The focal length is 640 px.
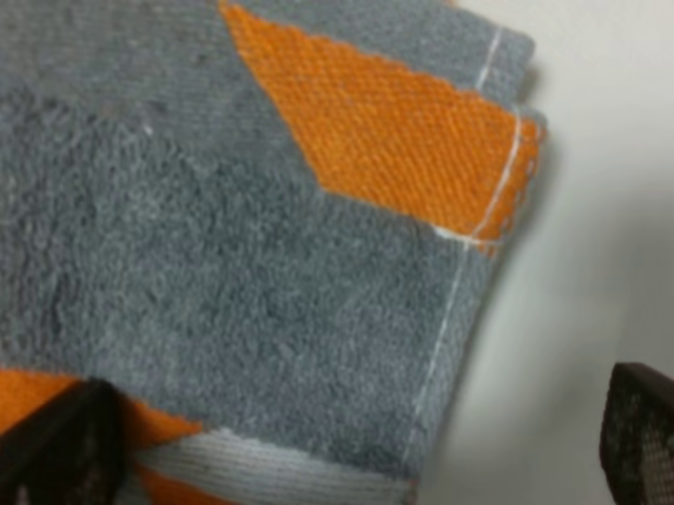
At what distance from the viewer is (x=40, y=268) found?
0.10 meters

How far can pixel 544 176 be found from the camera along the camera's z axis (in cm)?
10.7

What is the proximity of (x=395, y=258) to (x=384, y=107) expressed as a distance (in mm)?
24

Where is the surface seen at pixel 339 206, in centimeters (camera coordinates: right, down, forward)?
(0.0, -0.7, 10.1)

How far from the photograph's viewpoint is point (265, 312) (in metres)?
0.11

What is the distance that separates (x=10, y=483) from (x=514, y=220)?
0.08 metres

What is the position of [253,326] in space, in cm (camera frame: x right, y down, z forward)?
(-1.4, 1.2, 10.8)

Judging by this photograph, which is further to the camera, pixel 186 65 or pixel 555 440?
pixel 555 440

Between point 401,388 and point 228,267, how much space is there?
3.7 cm

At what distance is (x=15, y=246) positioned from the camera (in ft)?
0.33

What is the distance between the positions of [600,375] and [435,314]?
0.04 m

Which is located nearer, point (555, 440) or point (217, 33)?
point (217, 33)

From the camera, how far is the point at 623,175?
0.11 metres

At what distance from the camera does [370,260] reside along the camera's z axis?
10.4 centimetres

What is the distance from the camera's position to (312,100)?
0.306 feet

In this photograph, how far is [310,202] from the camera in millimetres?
101

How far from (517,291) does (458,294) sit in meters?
0.01

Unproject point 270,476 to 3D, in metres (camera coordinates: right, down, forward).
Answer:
(-0.013, 0.040, 0.117)

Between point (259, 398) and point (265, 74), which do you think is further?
point (259, 398)

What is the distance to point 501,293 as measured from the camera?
114mm

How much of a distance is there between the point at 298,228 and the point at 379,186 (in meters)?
0.01
